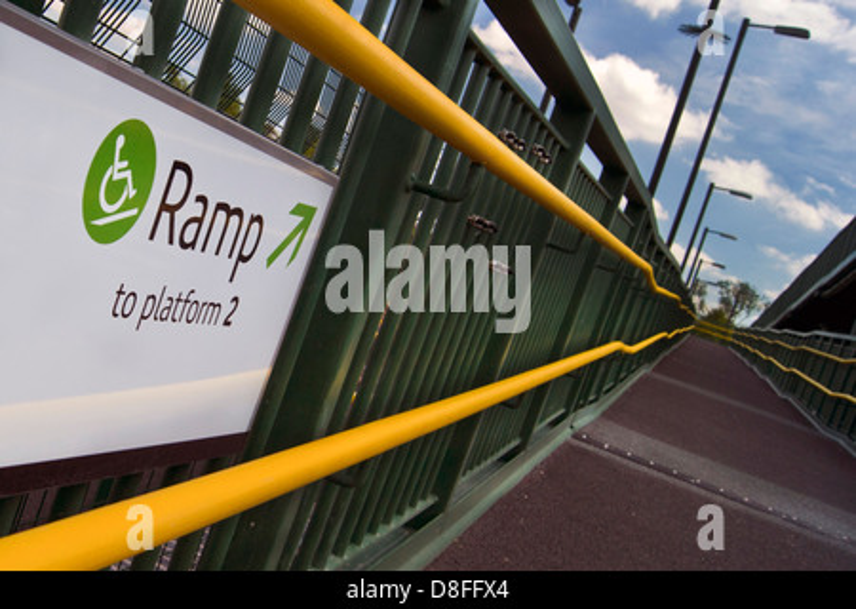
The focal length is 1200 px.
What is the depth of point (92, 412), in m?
1.706
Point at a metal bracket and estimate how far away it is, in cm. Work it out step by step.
Location: (447, 193)
Opposite edges: (411, 189), (480, 181)
Size in pixels = √((480 − 411)² + (189 − 181)²) = 69 px
Physical size ≈ 13.0 cm
Depth = focal length × physical size ÷ size in pixels = 1200 × 13.0 ÷ 69 = 226.1 cm
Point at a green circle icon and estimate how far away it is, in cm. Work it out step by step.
Location: (118, 181)
Opposite edges: (99, 242), (137, 120)
Size in pixels = √((137 − 99)² + (242 − 120)²) = 128 px
Physical size ≈ 17.3 cm
Depth = focal length × physical size ÷ size in pixels = 1200 × 17.3 ÷ 128 = 162.2 cm
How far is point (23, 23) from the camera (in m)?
1.470
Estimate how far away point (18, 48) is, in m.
1.473
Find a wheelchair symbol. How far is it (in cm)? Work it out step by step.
Location: (126, 191)
Opposite edges: (113, 221), (122, 136)
Size in pixels = √((122 − 113)² + (221 − 136)²) = 85 px
Physical size ≈ 11.6 cm
Depth = focal length × physical size ÷ size in pixels = 1200 × 11.6 ÷ 85 = 163.8 cm
